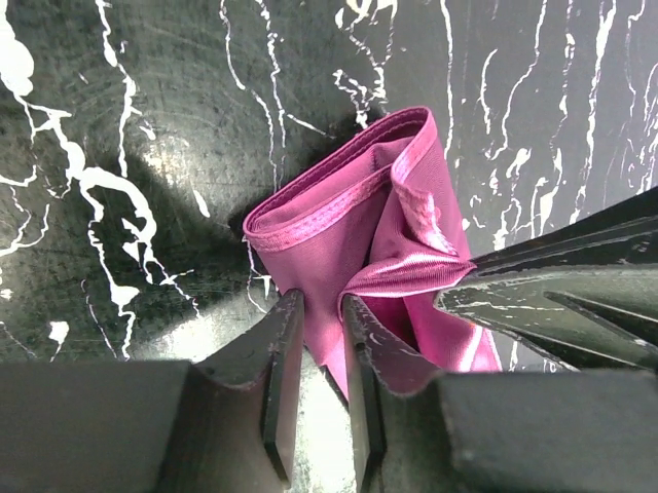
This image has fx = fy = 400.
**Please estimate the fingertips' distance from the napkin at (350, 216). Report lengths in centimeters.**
Approximately 3 cm

